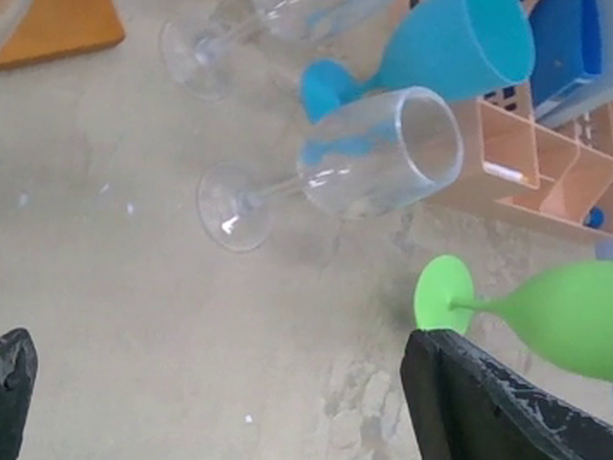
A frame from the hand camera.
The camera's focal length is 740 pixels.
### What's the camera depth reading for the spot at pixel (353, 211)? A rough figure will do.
441 mm.

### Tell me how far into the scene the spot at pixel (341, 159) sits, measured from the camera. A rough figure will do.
424 mm.

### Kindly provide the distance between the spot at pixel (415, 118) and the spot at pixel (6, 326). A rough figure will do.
261 mm.

